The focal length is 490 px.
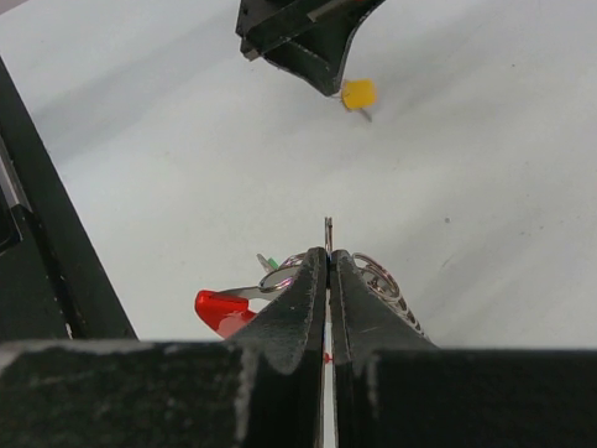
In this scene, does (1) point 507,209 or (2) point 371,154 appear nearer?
(1) point 507,209

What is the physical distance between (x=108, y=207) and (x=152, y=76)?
16.2 centimetres

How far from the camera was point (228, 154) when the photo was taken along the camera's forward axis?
1.481 feet

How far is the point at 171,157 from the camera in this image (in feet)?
1.519

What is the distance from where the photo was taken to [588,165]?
37.2 centimetres

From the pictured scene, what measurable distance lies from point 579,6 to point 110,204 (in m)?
0.492

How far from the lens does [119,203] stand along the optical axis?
0.449 meters

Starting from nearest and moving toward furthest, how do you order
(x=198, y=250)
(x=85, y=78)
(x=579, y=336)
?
(x=579, y=336) < (x=198, y=250) < (x=85, y=78)

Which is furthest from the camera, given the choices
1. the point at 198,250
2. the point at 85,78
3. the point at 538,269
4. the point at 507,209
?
the point at 85,78

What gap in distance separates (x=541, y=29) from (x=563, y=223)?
8.50 inches

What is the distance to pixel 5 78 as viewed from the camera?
0.576 metres

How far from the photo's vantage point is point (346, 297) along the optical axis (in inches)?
4.01

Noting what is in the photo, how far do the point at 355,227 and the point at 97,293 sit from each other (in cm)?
22.0

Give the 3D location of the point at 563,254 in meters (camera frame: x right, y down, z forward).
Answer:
(0.195, 0.023, 0.344)

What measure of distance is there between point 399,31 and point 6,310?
440 millimetres

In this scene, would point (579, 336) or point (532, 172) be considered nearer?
point (579, 336)

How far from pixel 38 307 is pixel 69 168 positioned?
142mm

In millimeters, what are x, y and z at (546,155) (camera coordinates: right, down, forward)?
(206, -57, 384)

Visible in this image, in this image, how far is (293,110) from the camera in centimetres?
46.2

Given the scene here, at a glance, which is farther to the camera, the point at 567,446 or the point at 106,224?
the point at 106,224

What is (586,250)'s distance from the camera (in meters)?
0.341

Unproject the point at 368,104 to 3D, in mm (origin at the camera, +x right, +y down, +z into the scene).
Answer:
(61, -103, 410)

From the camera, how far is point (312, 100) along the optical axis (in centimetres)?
46.3
